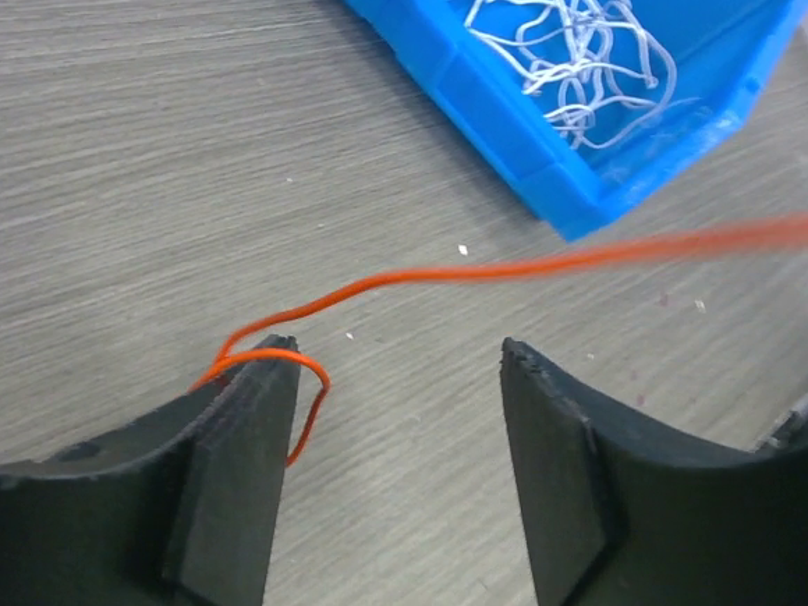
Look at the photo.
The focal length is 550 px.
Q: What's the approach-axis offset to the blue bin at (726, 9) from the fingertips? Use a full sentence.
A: The forward distance from the fingertips along the approach axis to the blue bin at (726, 9) is 11.7 in.
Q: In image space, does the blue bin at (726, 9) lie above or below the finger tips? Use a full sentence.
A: In the picture, the blue bin at (726, 9) is above the finger tips.
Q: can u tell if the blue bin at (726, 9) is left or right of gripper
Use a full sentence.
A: Horizontally, the blue bin at (726, 9) is offset from the gripper to the right.
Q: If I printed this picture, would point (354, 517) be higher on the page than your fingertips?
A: No.
